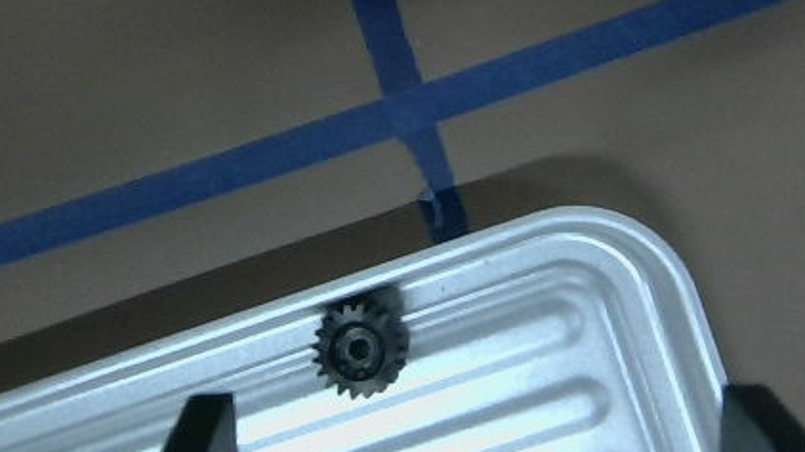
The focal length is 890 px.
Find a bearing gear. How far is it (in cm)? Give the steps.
Position in the image: (359, 336)
Endpoints: (336, 385), (385, 308)
Span in pixels = sqrt((385 - 336)^2 + (385 - 308)^2) = 91 px
True span: about 2.0 cm
Distance = focal length * true span / span in pixels = 890 * 2.0 / 91 = 19.6 cm
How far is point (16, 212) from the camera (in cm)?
21.6
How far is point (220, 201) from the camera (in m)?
0.214
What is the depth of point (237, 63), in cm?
21.3
